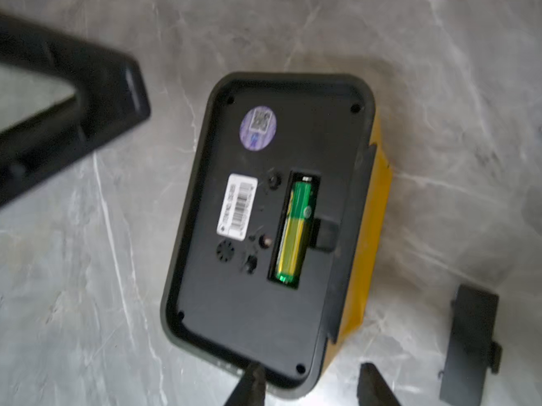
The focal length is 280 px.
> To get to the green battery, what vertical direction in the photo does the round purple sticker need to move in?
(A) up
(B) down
B
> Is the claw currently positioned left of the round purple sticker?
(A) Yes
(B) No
B
